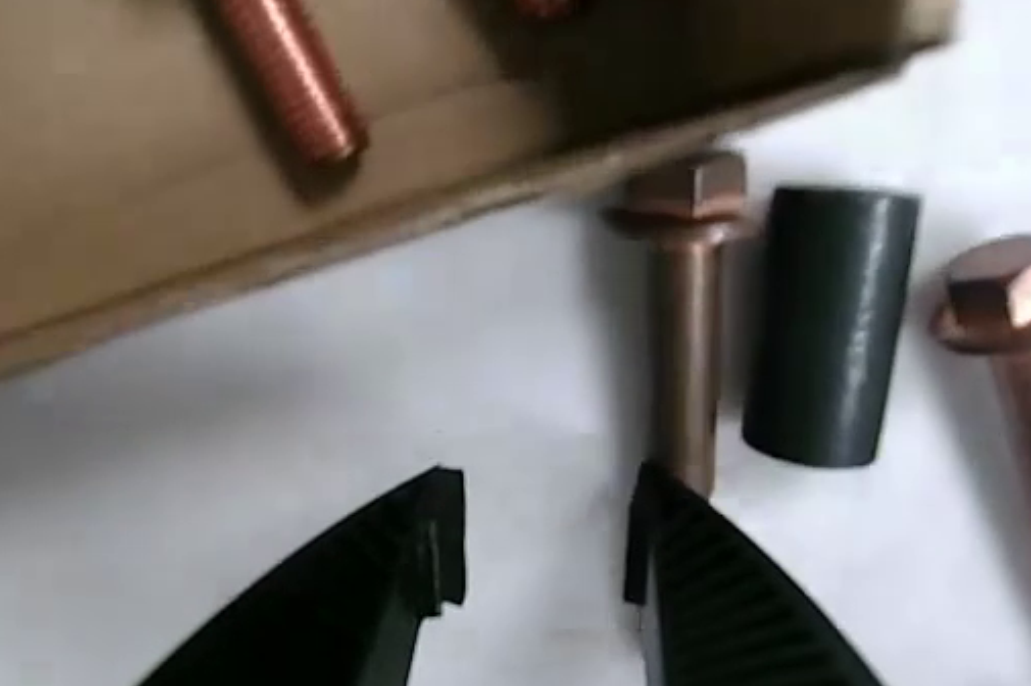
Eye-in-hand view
What's the grasp width for the loose sleeve located at (836, 354)? -> Roughly 17mm.
Can you tell how far the loose sleeve located at (836, 354) is from the camera? -> Roughly 114mm.
Longest visible extent of the loose sleeve located at (836, 354)? -> Roughly 35mm.
Let me check the distance from the loose sleeve located at (836, 354) to the bolt located at (682, 337). -> Roughly 19mm.
How far away from the viewer does the bolt located at (682, 337) sit? -> Roughly 121mm.
